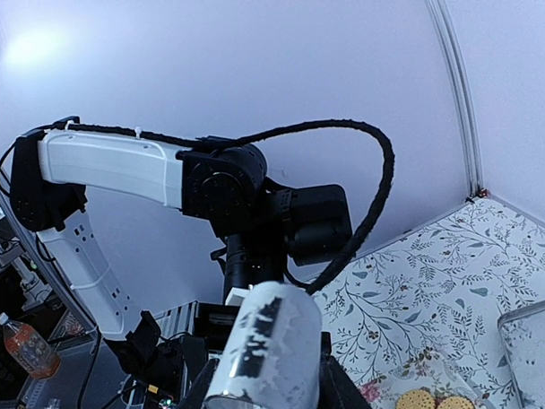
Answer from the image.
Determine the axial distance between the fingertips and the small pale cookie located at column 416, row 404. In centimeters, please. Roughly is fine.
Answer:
about 9 centimeters
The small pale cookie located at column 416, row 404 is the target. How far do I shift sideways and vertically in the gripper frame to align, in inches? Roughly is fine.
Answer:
right: 7 inches / down: 9 inches
